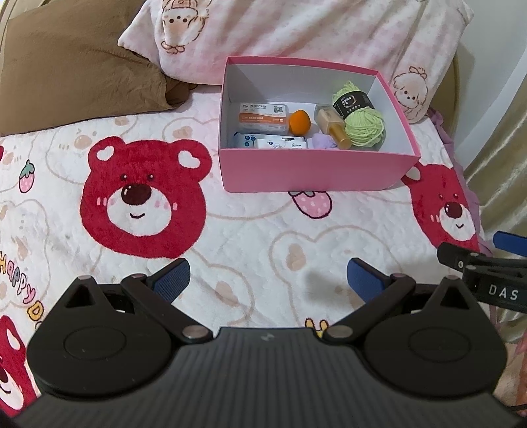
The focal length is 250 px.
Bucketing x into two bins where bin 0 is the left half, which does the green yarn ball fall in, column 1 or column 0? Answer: column 1
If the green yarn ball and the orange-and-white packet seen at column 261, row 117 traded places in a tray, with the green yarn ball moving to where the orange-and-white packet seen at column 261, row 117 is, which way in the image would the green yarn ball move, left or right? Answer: left
